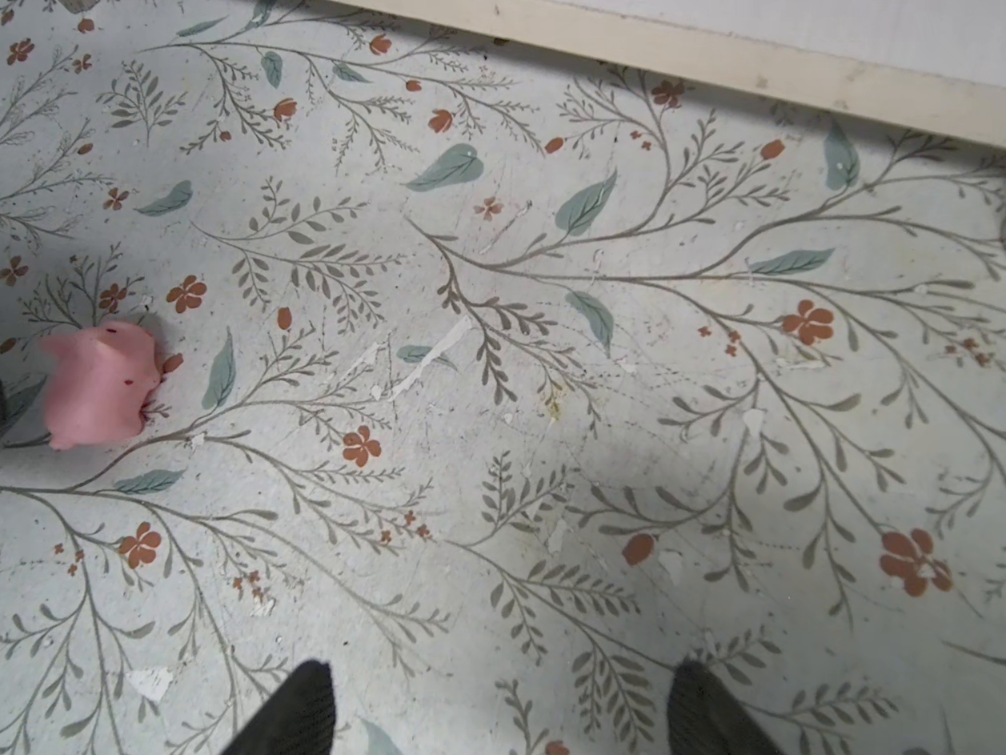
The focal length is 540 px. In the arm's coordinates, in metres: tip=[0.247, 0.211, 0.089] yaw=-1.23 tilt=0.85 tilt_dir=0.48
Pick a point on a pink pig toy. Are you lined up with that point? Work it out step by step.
Pink pig toy: at (106, 376)
Going straight down, the gripper lands at: (535, 652)
Gap right in the image ≈ -0.150 m
Gap up in the image ≈ 0.086 m
Image right, in the arm's axes = (cos(yaw), sin(yaw)) = (cos(-1.23), sin(-1.23)) = (0.334, -0.942)
Image up, in the arm's axes = (-sin(yaw), cos(yaw)) = (0.942, 0.334)
Move = gap right · image right + gap up · image up = -0.150 · (0.334, -0.942) + 0.086 · (0.942, 0.334) = (0.031, 0.170) m
Goal = tip + move = (0.247, 0.211) + (0.031, 0.170) = (0.278, 0.381) m
Length of the move = √(0.031² + 0.170²) = 0.173 m
Lined up (within 0.02 m)? 0.173 ≥ 0.02, so no
